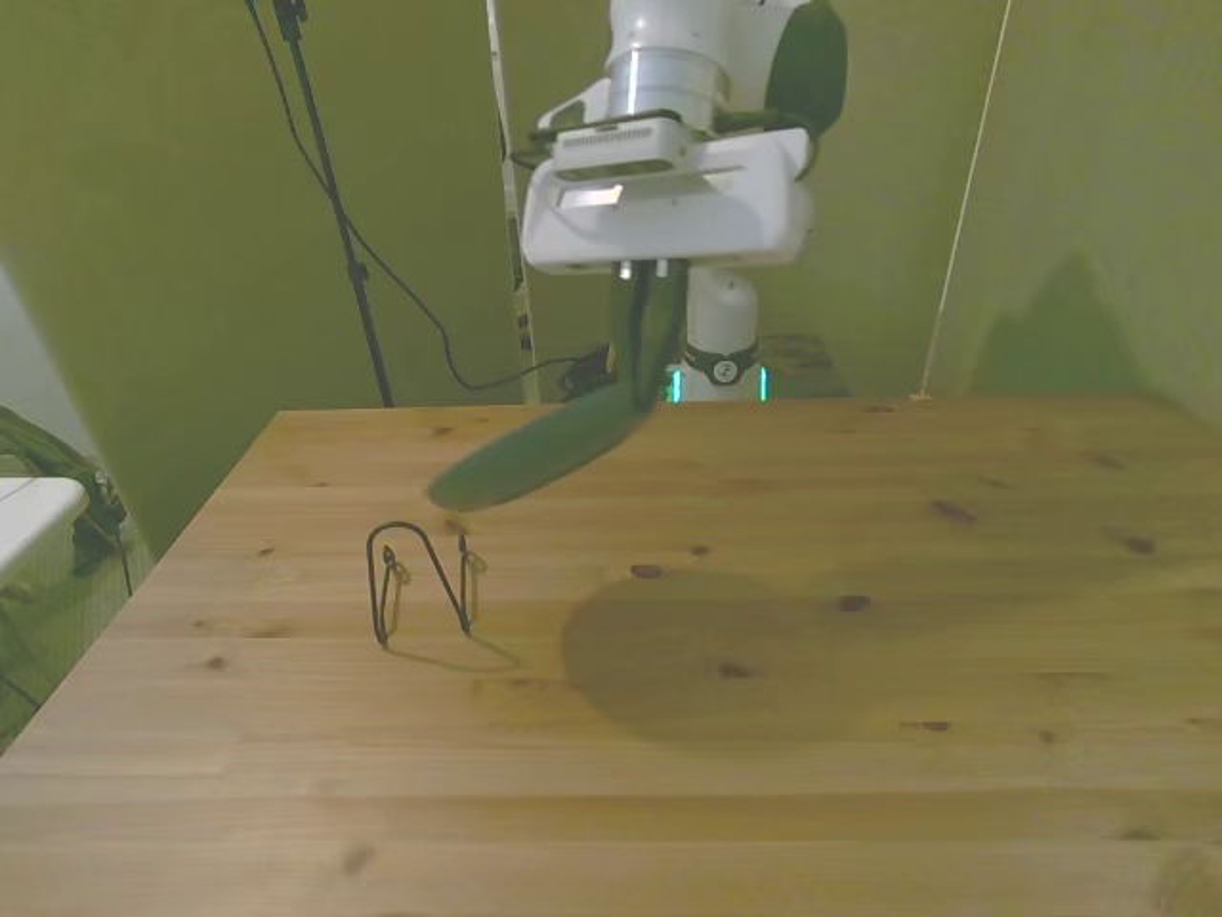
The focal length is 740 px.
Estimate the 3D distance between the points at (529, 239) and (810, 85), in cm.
23.2
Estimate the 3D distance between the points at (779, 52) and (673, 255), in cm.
18.6
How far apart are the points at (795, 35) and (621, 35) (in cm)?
13.9
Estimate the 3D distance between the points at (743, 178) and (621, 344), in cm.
12.8
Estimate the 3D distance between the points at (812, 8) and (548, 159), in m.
0.227
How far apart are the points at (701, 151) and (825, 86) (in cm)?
14.4
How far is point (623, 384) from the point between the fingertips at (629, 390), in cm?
1.1
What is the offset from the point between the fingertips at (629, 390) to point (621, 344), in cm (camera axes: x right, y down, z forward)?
-0.5, -3.0, -0.7
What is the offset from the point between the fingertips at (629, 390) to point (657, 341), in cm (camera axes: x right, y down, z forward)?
1.9, -3.4, -0.1
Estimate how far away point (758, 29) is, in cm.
54.0
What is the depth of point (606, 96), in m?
0.483
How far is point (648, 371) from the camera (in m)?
0.504
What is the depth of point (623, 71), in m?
0.474
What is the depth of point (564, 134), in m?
0.508
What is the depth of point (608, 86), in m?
0.483
